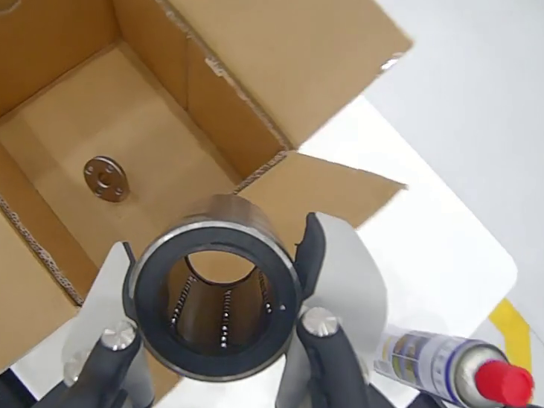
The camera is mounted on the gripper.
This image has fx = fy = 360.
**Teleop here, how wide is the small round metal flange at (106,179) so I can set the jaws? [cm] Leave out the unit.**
6.2

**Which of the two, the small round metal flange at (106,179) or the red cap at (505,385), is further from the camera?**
small round metal flange

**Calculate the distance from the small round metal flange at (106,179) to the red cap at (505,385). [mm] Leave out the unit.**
451

